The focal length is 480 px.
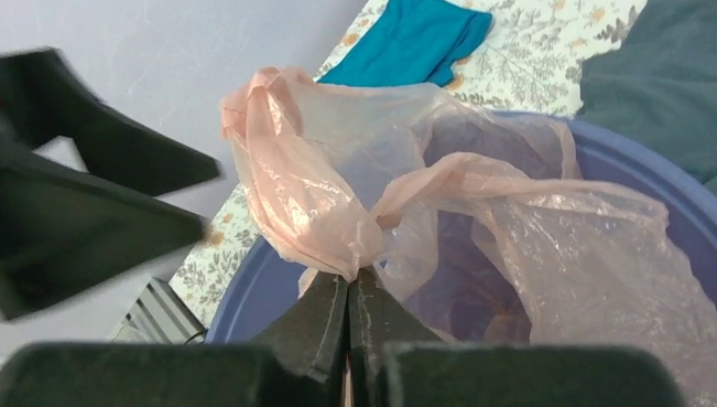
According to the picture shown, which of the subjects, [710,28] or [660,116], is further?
[710,28]

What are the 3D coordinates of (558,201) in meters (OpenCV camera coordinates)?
(0.069, -0.001, 0.166)

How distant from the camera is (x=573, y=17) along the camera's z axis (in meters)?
0.582

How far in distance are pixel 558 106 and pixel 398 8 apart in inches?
13.59

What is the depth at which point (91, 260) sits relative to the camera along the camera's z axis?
7.78 inches

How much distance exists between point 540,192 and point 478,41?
532 millimetres

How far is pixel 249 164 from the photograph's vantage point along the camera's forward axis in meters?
0.128

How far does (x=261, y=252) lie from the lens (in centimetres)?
26.8

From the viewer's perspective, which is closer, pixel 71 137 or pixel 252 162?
pixel 252 162

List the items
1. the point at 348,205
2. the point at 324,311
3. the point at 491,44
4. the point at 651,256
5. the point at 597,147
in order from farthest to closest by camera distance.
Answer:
the point at 491,44, the point at 597,147, the point at 651,256, the point at 348,205, the point at 324,311

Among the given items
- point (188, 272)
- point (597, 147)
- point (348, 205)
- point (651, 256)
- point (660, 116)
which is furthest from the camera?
point (188, 272)

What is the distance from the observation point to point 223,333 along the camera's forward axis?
25.6 cm

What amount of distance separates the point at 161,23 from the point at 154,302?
0.433 metres

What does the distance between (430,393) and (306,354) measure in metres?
0.045

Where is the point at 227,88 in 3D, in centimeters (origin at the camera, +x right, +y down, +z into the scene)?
(-21.6, -18.8, 77.8)

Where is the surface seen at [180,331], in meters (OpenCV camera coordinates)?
(-0.265, 0.189, 0.699)

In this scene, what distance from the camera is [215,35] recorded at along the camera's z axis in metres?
0.739

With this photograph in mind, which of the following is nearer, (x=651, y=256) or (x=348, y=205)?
(x=348, y=205)

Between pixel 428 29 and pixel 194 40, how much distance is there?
0.355 meters

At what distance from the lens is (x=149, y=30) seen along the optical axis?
67.5cm

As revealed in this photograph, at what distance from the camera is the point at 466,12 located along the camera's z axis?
0.671 metres

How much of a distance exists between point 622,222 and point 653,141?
0.957 feet

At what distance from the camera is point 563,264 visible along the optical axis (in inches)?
6.48
